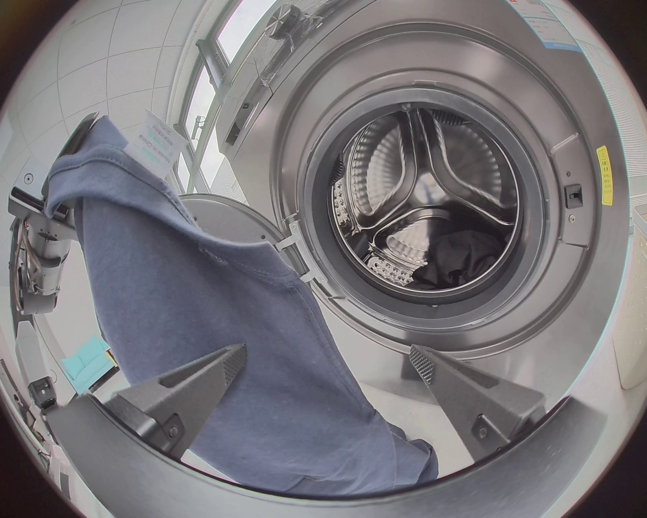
* **camera depth of the point at (x=252, y=133):** 25.1cm
* **spatial distance the point at (x=454, y=180) to the point at (x=434, y=260):** 19.4cm
* **distance the point at (x=179, y=178) to the point at (x=460, y=338):** 439.9cm
* **more distant of the point at (x=179, y=178) / the point at (x=434, y=260):** The point at (x=179, y=178)
* **more distant of the point at (x=440, y=202) / the point at (x=454, y=180):** The point at (x=440, y=202)
* **depth to the point at (x=386, y=290):** 32.3cm
* **camera-to-point at (x=460, y=338) distance:** 20.5cm
* **est. distance the point at (x=386, y=290) to the point at (x=252, y=133):** 37.8cm
